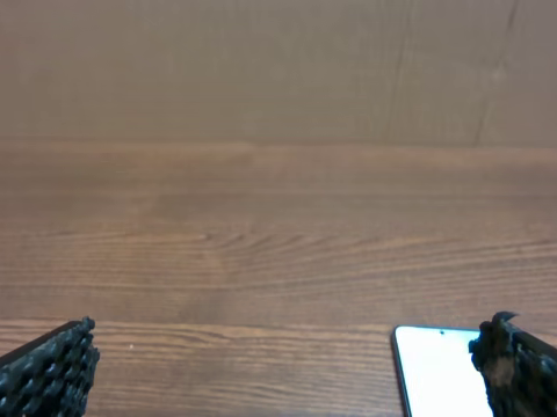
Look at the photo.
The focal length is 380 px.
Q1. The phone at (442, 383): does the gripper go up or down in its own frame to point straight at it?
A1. The gripper should go down.

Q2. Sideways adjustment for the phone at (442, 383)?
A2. Roughly 11.6 centimeters right for the phone at (442, 383).

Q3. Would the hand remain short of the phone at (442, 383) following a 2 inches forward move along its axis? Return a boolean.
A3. True

